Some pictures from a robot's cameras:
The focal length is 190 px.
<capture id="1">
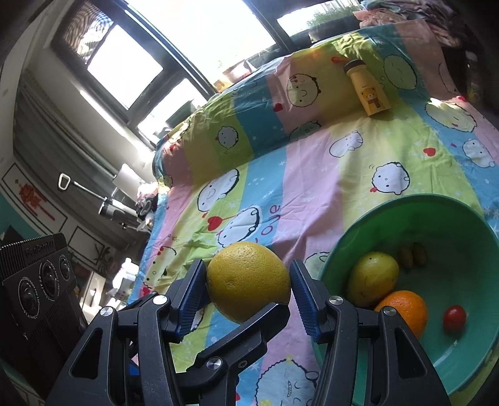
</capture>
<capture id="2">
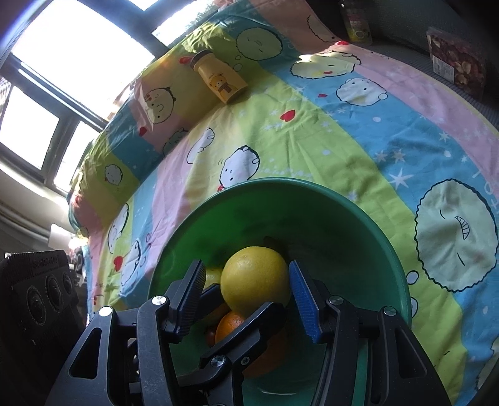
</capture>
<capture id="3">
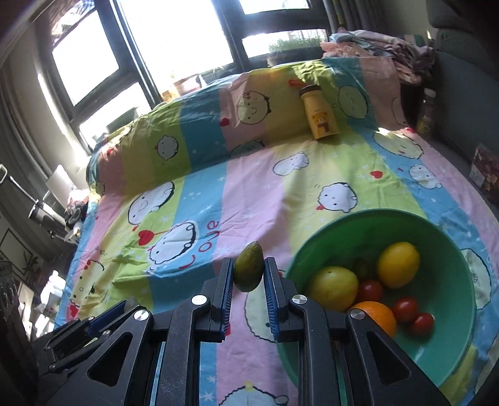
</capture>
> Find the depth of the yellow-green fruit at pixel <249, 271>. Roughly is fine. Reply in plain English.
The z-distance from the camera to the yellow-green fruit at pixel <249, 271> is 11cm.
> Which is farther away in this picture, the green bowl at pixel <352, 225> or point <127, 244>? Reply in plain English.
Of the green bowl at pixel <352, 225> and point <127, 244>, the more distant from the viewpoint is point <127, 244>.
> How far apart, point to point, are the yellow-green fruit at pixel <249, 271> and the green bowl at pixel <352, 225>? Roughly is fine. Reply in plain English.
The green bowl at pixel <352, 225> lies at a distance from the yellow-green fruit at pixel <249, 271> of about 14cm.
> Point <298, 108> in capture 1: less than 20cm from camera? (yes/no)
no
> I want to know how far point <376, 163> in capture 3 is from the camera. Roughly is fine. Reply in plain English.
Seen from the camera, point <376, 163> in capture 3 lies at a depth of 33cm.
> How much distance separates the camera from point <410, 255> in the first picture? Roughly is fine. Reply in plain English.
The distance between the camera and point <410, 255> in the first picture comes out to 16cm.
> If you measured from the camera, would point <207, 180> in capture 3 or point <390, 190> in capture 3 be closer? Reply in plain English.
When point <207, 180> in capture 3 and point <390, 190> in capture 3 are compared by distance to the camera, the closer is point <390, 190> in capture 3.
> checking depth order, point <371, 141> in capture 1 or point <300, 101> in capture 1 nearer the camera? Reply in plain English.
Between point <300, 101> in capture 1 and point <371, 141> in capture 1, the nearer to the camera turns out to be point <371, 141> in capture 1.
